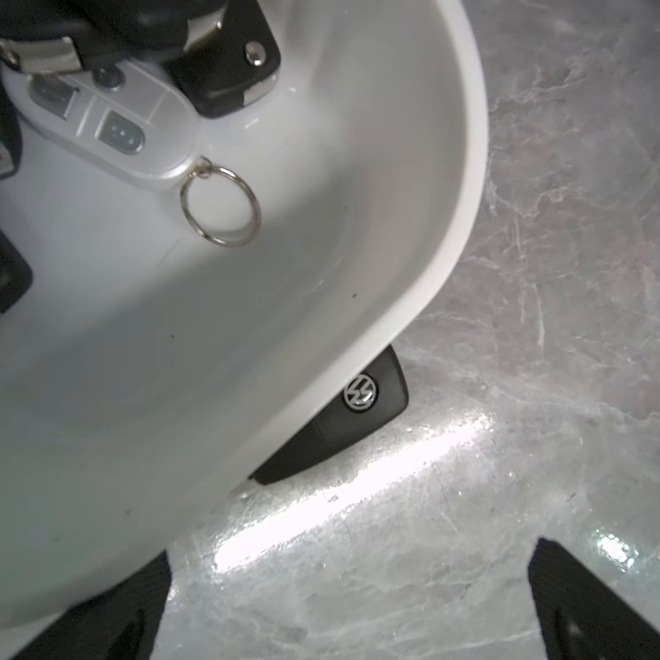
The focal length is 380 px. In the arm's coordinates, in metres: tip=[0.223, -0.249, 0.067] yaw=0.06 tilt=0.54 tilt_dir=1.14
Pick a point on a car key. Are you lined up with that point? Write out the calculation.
Car key: pixel (349, 414)
Going straight down, the gripper lands at: (319, 481)
Gap right in the picture ≈ 0.008 m
Gap up in the picture ≈ 0.027 m
Picture right, in the arm's axes = (cos(yaw), sin(yaw)) = (cos(0.06), sin(0.06)) = (0.998, 0.060)
Picture up, in the arm's axes = (-sin(yaw), cos(yaw)) = (-0.060, 0.998)
Move = gap right * picture right + gap up * picture up = 0.008 * (0.998, 0.060) + 0.027 * (-0.060, 0.998) = (0.006, 0.027) m
Goal = tip + move = (0.223, -0.249) + (0.006, 0.027) = (0.229, -0.222) m
Length of the move = sqrt(0.006^2 + 0.027^2) = 0.028 m
Lined up (within 0.02 m)? 0.028 >= 0.02, so no
